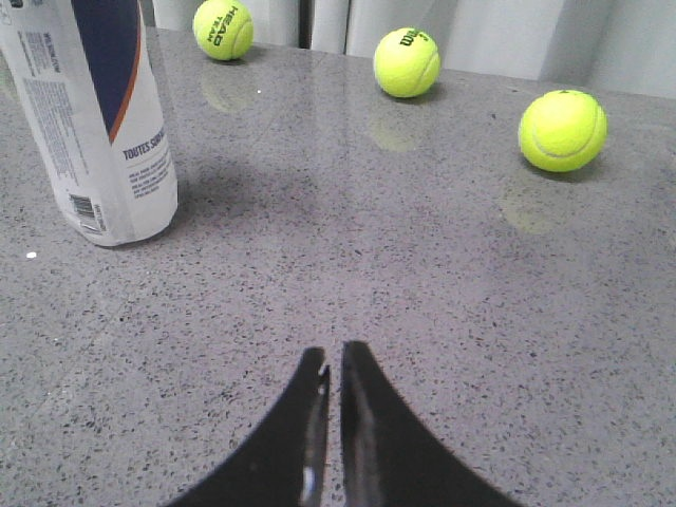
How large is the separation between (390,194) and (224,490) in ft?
1.18

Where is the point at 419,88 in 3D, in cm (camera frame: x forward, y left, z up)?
(52.9, -7.9, 15.7)

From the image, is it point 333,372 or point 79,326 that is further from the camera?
point 79,326

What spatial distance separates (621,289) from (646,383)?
74 millimetres

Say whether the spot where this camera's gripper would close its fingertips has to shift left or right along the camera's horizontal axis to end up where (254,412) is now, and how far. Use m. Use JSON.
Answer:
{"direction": "left", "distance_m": 0.044}

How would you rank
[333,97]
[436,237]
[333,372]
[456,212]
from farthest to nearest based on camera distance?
[333,97]
[456,212]
[436,237]
[333,372]

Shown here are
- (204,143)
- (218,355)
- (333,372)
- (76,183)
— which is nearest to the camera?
(333,372)

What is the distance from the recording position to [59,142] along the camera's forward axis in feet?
0.97

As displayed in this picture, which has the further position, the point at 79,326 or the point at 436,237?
the point at 436,237

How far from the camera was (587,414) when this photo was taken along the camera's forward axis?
0.864 ft

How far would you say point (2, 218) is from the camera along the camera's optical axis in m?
0.38

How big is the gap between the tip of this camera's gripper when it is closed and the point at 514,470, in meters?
0.16

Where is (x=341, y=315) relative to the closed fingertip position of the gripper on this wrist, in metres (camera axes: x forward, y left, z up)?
(0.193, 0.001, -0.012)

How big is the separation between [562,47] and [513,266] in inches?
14.08

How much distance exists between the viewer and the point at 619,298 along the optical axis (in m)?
0.33

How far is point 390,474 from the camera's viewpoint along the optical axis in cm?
6.7

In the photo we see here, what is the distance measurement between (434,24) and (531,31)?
0.11 m

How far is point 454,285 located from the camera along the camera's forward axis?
13.12 inches

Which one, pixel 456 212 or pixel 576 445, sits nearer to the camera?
pixel 576 445

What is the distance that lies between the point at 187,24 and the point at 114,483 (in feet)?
2.03

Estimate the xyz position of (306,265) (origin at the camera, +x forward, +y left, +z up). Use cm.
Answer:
(34.3, 2.3, -1.5)

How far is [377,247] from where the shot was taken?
0.36 metres

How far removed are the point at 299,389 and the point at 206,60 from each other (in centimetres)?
60.4

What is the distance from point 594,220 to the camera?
15.51 inches

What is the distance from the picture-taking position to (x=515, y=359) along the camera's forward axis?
289 millimetres

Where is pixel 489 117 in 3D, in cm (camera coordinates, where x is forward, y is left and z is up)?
(52.3, -14.9, 12.5)

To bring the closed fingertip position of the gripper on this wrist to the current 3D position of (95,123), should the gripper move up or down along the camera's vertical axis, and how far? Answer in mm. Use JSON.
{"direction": "up", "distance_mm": 98}
